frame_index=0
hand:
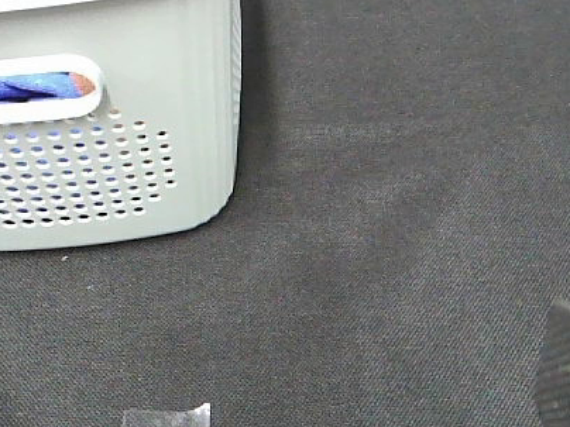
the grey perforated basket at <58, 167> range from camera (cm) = 35.2
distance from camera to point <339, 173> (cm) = 45.9
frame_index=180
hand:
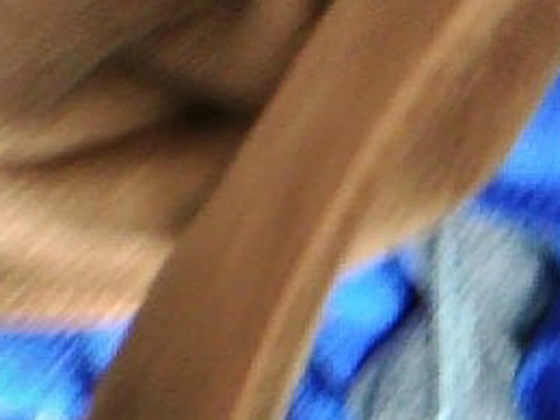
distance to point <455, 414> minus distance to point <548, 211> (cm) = 3.0
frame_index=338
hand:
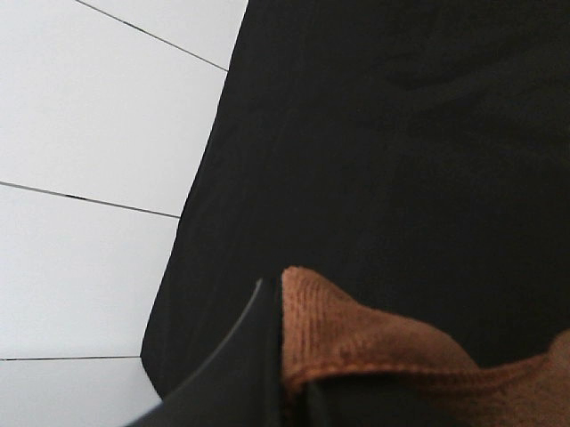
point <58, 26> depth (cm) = 73.0
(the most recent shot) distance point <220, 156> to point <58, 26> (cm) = 39.6
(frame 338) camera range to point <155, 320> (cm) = 105.0
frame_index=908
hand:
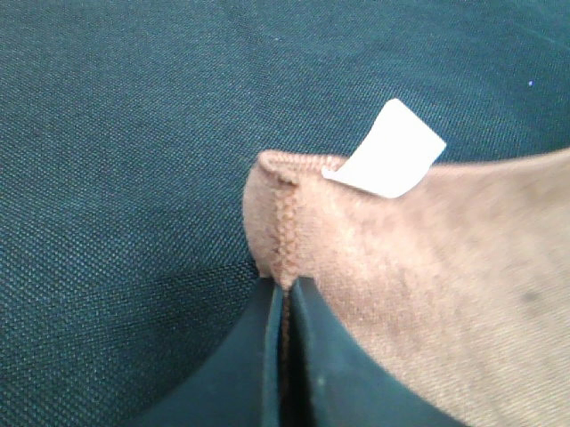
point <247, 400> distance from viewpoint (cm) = 6.5
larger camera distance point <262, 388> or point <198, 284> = point <198, 284>
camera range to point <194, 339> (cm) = 16.0
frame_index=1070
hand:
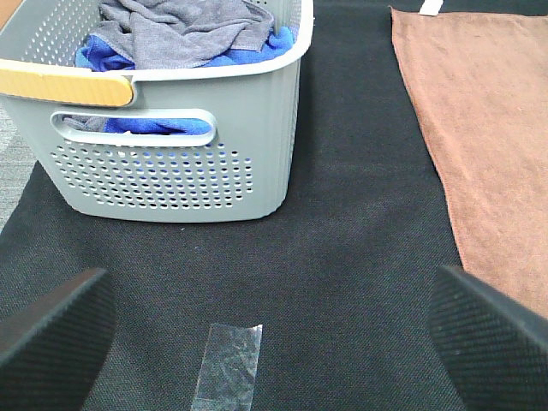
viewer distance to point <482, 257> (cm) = 40.2
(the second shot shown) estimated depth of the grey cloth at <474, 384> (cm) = 17.6
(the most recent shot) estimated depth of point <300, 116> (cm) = 53.5
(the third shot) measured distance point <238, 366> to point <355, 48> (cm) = 71.9
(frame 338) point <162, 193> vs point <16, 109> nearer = point <16, 109>
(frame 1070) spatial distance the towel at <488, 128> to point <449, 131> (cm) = 4.8
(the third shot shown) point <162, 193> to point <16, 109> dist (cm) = 30.6
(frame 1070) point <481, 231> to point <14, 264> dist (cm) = 45.1
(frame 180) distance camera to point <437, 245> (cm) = 16.4
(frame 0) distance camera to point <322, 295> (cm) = 40.5
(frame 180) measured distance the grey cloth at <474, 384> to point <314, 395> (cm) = 3.4
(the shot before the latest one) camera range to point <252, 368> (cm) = 7.5
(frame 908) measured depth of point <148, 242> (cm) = 18.2
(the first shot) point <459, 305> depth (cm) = 40.2
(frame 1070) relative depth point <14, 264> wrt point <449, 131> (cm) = -11.6
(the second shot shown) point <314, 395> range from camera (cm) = 19.8
